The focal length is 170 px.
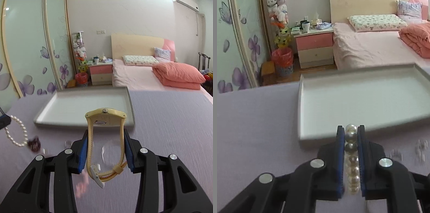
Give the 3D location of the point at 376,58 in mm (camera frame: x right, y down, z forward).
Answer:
(393, -366, 1186)

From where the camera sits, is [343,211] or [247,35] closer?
[343,211]

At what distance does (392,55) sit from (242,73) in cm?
129.7

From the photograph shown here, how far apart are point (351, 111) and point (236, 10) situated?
53.44 inches

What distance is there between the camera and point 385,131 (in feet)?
0.893

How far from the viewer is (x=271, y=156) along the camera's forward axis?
0.286m

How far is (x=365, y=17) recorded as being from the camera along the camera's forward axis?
1795 millimetres

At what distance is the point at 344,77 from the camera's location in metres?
0.431

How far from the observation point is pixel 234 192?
9.12 inches

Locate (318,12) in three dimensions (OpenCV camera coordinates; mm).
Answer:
(-96, -1222, 1946)

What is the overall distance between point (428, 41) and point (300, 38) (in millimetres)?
1376

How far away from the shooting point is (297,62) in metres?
2.132

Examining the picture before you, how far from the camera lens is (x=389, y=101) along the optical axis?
1.171ft

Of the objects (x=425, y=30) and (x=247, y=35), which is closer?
(x=425, y=30)

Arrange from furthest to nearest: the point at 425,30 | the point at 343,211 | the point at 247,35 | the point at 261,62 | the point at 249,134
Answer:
1. the point at 261,62
2. the point at 247,35
3. the point at 425,30
4. the point at 249,134
5. the point at 343,211

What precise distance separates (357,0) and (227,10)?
5.196 ft

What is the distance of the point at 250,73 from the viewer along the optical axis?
58.63 inches

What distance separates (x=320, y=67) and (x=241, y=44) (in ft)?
3.337

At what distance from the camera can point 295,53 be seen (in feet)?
6.855

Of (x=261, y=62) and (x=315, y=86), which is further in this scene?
(x=261, y=62)

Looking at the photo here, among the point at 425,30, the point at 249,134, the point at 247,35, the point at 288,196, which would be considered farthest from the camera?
the point at 247,35

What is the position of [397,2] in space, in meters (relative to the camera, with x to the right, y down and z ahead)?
(0.955, -1.407, 1.778)

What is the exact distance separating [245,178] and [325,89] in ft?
0.917
